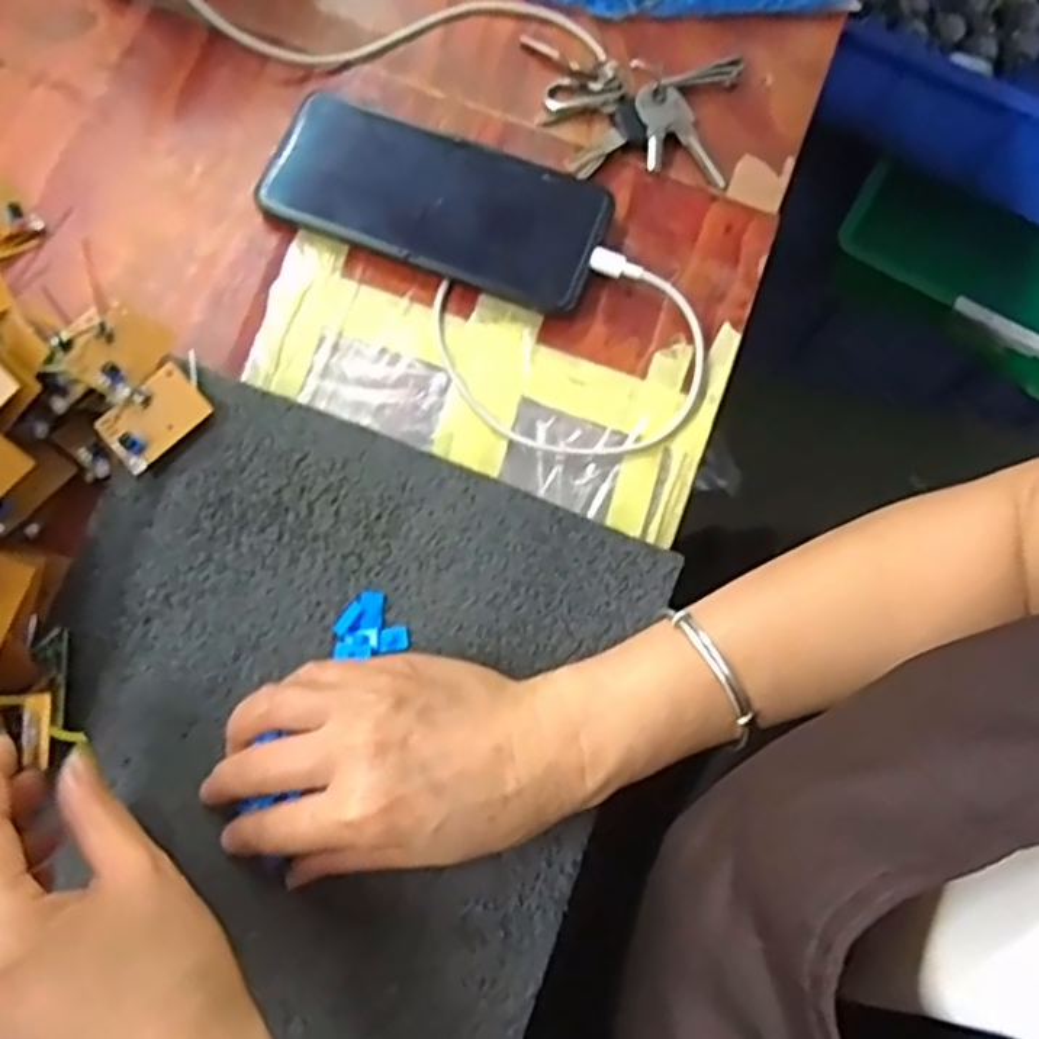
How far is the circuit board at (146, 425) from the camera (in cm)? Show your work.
Edge pixels: (113, 453), (195, 384)
Real span ~ 4.7 cm
Span in pixels = sqrt((195 - 113)**2 + (453 - 384)**2) = 107 px
Focal length ~ 850 px
Depth = focal length * real span / span in pixels = 850 * 4.7 / 107 = 37.3 cm
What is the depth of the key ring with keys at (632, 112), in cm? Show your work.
Edge pixels: (520, 44), (743, 67)
Real span ~ 12.0 cm
Span in pixels = sqrt((743 - 520)**2 + (67 - 44)**2) = 224 px
Depth = focal length * real span / span in pixels = 850 * 12.0 / 224 = 45.5 cm
